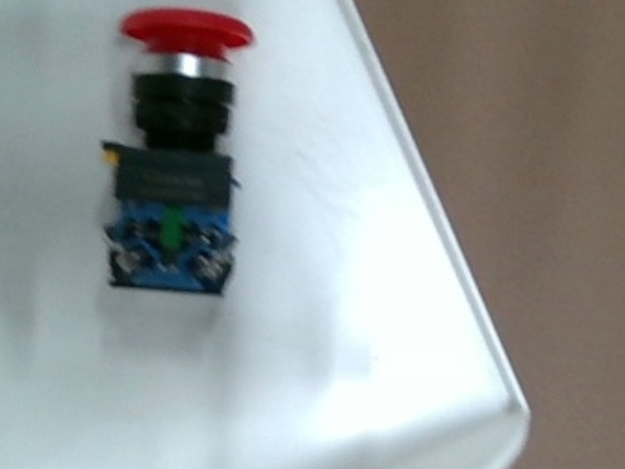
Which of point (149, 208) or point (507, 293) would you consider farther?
point (507, 293)

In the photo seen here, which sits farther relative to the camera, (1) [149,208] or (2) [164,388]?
(2) [164,388]

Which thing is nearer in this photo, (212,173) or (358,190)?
(212,173)

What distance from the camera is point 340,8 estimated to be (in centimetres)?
24.2

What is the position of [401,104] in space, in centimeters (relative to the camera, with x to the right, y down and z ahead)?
(4.5, -6.6, 37.6)

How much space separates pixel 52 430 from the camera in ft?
0.762

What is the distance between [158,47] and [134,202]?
0.150 ft

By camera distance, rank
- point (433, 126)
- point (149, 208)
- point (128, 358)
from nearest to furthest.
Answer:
point (149, 208) < point (128, 358) < point (433, 126)

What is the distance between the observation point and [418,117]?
0.377 m

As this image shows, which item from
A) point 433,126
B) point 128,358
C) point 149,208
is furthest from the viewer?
point 433,126

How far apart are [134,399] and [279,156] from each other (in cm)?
9.5

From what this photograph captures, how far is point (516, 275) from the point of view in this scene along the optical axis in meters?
0.382

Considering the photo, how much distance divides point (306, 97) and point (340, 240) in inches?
1.92

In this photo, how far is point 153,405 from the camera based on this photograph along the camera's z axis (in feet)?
0.775

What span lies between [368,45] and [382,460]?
0.463 feet

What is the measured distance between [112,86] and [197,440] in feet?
0.398

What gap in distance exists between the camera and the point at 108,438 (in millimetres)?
235

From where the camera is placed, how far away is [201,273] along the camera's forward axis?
0.673 feet

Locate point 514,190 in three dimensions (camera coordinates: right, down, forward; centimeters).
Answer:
(10.5, -2.3, 38.1)

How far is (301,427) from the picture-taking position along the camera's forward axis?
24.3cm

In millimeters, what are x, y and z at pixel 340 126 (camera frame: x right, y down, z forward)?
(9, -36, 242)

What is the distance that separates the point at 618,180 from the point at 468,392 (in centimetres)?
18.9

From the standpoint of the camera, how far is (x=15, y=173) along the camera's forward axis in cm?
23.1
